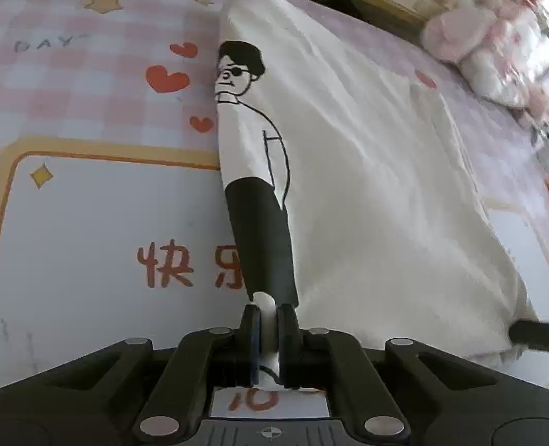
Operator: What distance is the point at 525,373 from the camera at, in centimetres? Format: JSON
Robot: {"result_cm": 24.8}
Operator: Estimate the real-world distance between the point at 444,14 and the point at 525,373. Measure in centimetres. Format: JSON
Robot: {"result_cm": 52.1}
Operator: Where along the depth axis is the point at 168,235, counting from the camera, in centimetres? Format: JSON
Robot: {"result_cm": 19.7}
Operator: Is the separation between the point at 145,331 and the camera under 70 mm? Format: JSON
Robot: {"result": false}
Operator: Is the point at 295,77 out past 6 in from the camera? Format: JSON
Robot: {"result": true}
